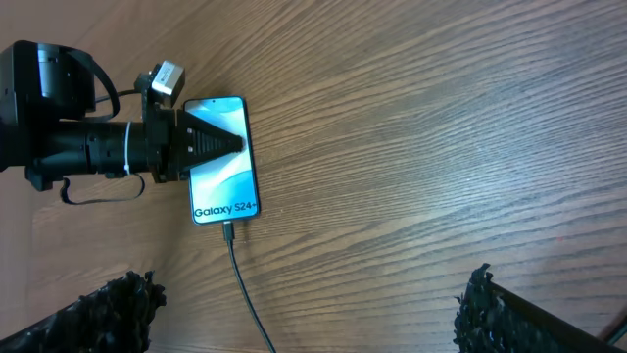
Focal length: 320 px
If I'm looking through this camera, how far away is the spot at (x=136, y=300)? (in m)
0.084 m
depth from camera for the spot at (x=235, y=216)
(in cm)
37.5 cm
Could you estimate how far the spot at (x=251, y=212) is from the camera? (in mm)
373 mm
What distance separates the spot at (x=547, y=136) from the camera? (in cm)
23.5 cm
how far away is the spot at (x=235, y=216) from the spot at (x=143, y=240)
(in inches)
9.1 in
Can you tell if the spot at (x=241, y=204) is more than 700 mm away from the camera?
no
